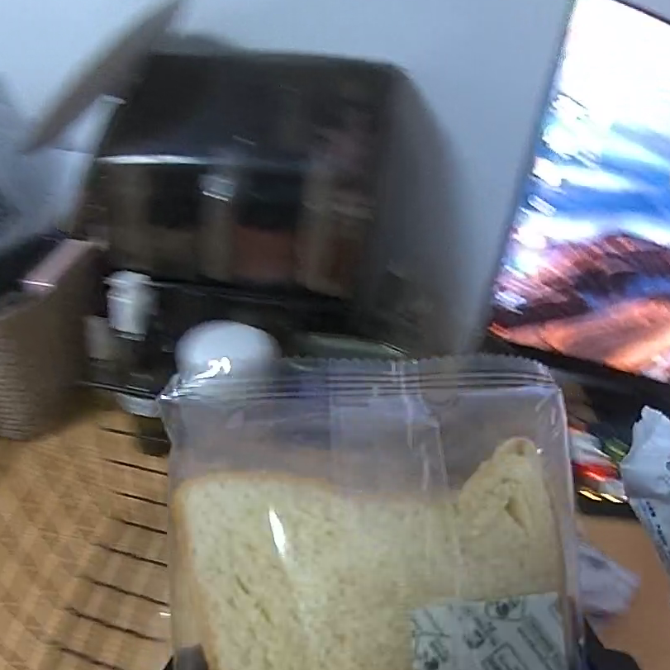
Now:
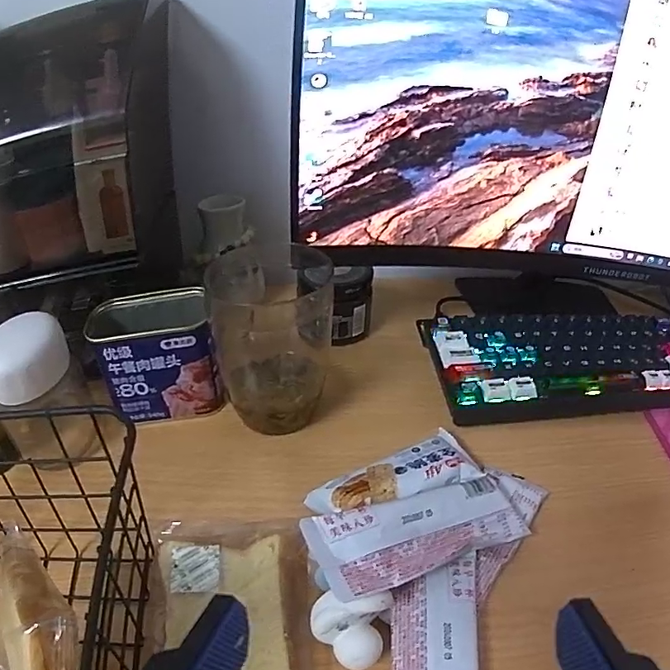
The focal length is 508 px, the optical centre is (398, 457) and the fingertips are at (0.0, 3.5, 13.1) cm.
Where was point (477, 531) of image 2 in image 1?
[586, 594]
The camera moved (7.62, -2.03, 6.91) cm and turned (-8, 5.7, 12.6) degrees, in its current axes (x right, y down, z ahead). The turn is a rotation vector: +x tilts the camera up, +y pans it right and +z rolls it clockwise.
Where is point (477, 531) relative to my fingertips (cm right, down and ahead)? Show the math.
In image 1: (586, 594)
Lens distortion: too large to triangulate
Depth by eye: about 30.6 cm
Right of the camera = (x - centre x) * depth / focal length = (477 - 398) * 30.6 / 508 = 4.8 cm
Down from the camera = (y - centre y) * depth / focal length = (531 - 457) * 30.6 / 508 = 4.5 cm
Offset = (right, down, depth) - fingertips = (4.8, 4.5, 30.6) - (0.0, 3.5, 13.1) = (4.8, 1.0, 17.5) cm
Between the fingers? no
